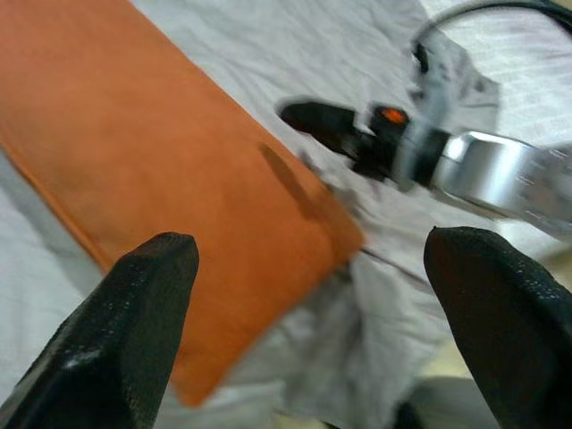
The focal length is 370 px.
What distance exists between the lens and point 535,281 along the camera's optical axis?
0.068 m

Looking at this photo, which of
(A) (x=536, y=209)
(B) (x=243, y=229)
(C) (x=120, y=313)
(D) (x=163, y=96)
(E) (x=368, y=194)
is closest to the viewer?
(C) (x=120, y=313)

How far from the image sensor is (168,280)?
0.260ft

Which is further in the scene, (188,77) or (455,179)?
(188,77)

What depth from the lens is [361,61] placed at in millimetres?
618

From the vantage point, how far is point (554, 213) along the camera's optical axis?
0.734ft

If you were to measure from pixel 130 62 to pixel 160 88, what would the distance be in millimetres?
49

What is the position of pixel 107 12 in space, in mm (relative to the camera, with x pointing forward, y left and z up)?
(406, 205, 230)

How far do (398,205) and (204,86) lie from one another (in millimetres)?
255

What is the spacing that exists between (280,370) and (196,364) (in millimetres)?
141

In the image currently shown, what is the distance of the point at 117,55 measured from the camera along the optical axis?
36.8 cm

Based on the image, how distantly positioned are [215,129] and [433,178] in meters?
0.200

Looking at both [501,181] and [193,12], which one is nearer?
[501,181]

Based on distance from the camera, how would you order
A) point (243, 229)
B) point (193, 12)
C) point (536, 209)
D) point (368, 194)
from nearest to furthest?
point (536, 209)
point (243, 229)
point (368, 194)
point (193, 12)

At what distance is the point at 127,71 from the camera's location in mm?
358

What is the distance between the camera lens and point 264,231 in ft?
0.993

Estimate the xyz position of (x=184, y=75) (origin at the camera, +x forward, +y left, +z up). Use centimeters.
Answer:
(38.1, 11.0, 14.8)

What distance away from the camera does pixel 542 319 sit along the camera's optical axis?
6.2 cm

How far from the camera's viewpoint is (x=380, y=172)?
0.300 m

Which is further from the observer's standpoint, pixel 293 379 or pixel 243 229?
pixel 293 379

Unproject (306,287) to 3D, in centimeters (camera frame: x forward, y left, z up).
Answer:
(31.0, -1.5, -6.2)

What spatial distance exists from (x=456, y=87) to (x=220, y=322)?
1.937ft

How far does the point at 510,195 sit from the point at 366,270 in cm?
18.8
